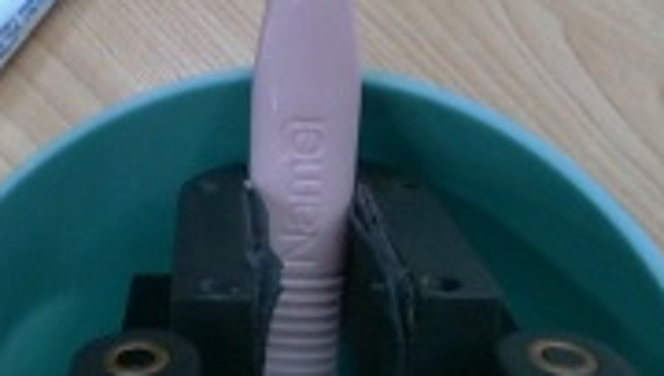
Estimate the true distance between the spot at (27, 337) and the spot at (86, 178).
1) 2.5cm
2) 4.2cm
1
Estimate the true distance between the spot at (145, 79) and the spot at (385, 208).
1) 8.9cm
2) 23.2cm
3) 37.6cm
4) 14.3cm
4
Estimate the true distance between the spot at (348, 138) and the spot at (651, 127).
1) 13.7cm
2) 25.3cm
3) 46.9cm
1
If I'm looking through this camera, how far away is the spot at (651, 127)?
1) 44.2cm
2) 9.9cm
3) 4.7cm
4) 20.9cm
4
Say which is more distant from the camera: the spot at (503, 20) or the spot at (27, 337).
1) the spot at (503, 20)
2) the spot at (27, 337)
1
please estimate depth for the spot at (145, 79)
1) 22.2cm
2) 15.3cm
1
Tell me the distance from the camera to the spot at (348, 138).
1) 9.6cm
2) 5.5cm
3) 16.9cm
1
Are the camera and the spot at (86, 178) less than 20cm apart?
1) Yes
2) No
1
